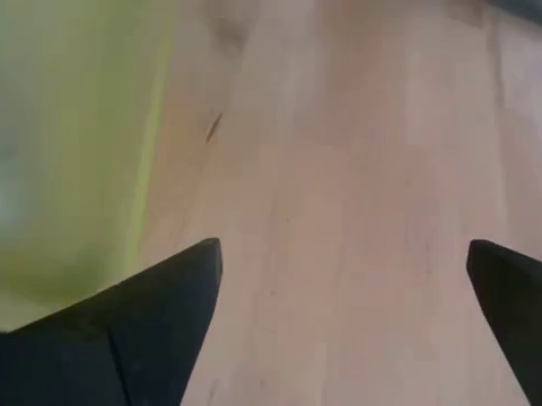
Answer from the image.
The move that takes the tool tip to the box at (44, 147), in its own frame, is 164 millimetres left, 12 millimetres up and 109 millimetres forward.
